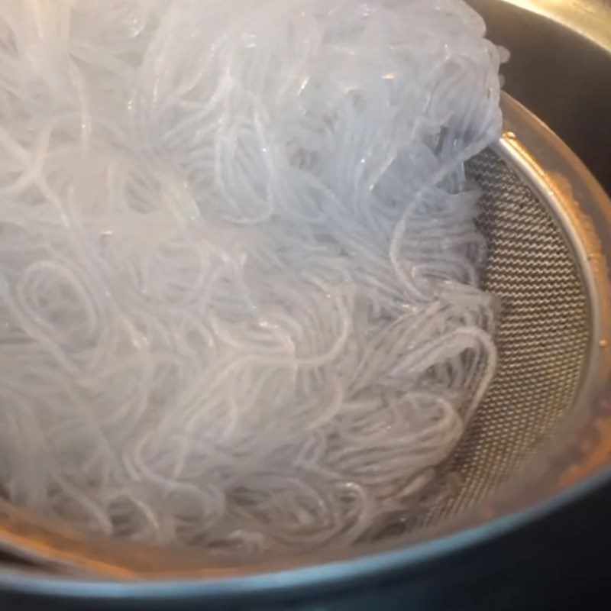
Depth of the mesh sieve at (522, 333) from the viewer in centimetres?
40.7 centimeters.
